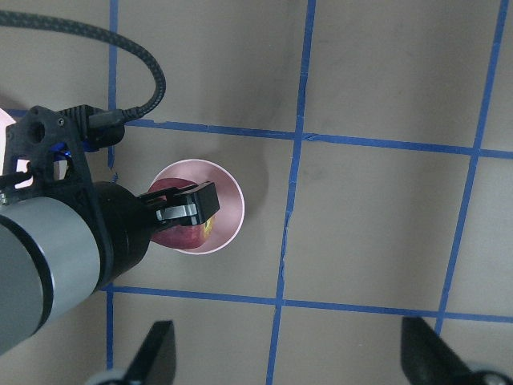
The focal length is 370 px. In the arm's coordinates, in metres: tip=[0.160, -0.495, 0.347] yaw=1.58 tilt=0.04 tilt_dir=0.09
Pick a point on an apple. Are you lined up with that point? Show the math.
Apple: at (177, 237)
Spot straight below the gripper: (268, 199)
Error right in the picture: about -0.094 m
Error up in the picture: about -0.015 m
Picture right, in the arm's axes = (cos(yaw), sin(yaw)) = (cos(1.58), sin(1.58)) = (-0.009, 1.000)
Picture up, in the arm's axes = (-sin(yaw), cos(yaw)) = (-1.000, -0.009)
Move = error right * picture right + error up * picture up = -0.094 * (-0.009, 1.000) + (-0.015) * (-1.000, -0.009) = (0.016, -0.094) m
Target = tip + move = (0.160, -0.495) + (0.016, -0.094) = (0.176, -0.589) m
Distance to move = sqrt(0.016^2 + (-0.094)^2) = 0.095 m
Lined up (within 0.02 m)? 0.095 >= 0.02, so no
